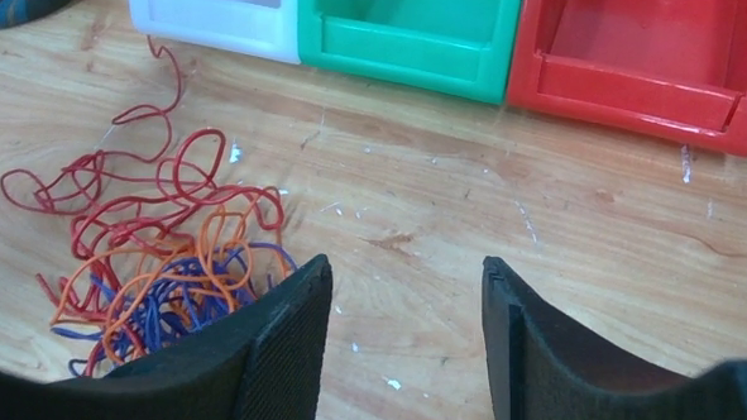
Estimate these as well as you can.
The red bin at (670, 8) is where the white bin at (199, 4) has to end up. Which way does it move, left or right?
right
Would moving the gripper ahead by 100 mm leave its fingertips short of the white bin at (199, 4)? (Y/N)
Y
